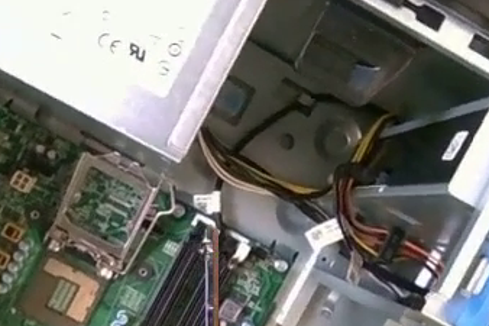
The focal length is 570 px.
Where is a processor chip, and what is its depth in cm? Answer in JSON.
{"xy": [61, 296], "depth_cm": 35.4}
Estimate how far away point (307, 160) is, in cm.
36.3
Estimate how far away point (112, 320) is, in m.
0.36
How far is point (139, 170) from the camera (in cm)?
32.1
